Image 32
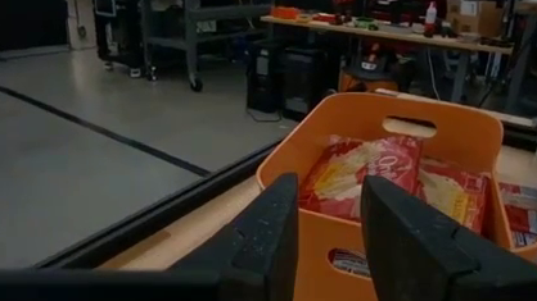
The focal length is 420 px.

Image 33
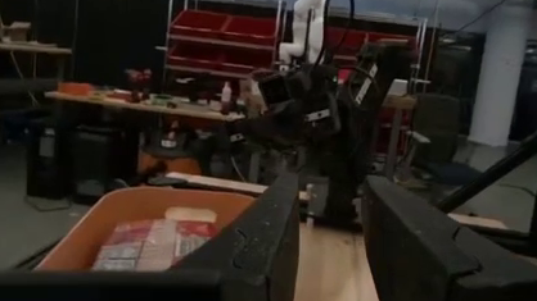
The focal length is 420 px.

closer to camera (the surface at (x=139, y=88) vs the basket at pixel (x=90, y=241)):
the basket at pixel (x=90, y=241)
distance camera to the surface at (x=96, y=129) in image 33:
9.2 ft
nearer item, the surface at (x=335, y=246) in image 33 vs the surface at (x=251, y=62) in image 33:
the surface at (x=335, y=246) in image 33
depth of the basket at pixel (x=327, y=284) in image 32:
0.9 ft
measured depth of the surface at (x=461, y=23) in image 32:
7.9 ft
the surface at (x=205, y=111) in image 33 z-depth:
9.2 ft
